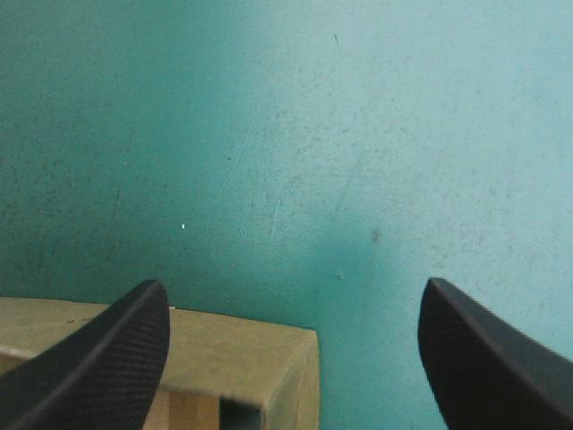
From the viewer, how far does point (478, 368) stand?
3.49 inches

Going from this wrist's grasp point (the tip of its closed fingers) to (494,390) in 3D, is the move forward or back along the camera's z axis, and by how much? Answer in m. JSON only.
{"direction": "back", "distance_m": 0.040}

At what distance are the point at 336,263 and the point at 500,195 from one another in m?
0.12

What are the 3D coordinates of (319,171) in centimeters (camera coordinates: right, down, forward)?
(2.4, -1.6, 31.7)

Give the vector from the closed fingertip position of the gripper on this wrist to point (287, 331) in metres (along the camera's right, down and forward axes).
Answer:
(0.000, 0.058, 0.168)

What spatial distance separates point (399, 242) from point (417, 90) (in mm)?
107

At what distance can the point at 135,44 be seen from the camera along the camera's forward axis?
34.5 centimetres

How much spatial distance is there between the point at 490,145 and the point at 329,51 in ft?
0.43

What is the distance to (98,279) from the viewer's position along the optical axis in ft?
1.09

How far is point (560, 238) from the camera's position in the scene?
290mm

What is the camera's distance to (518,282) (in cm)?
29.2

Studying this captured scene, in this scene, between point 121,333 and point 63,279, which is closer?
point 121,333

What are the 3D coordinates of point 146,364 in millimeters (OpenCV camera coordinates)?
(-33, 40, 106)

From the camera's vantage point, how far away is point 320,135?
319 millimetres

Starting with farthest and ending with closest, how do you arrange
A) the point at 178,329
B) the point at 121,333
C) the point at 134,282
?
the point at 134,282 → the point at 178,329 → the point at 121,333

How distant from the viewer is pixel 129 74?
34.3 centimetres

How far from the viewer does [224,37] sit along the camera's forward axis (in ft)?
1.10

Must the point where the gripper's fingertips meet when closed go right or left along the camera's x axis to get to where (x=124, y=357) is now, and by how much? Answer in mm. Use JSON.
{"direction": "left", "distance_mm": 35}

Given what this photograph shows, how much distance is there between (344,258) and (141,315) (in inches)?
8.70

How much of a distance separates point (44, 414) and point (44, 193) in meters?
0.32

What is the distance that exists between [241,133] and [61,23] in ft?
0.57

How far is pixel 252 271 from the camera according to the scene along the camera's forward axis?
1.040 ft

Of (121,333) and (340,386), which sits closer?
(121,333)

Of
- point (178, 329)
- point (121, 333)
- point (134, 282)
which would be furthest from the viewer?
point (134, 282)

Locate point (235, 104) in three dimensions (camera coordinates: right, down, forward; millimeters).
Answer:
(-38, -67, 330)

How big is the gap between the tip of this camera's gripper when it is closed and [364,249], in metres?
0.19
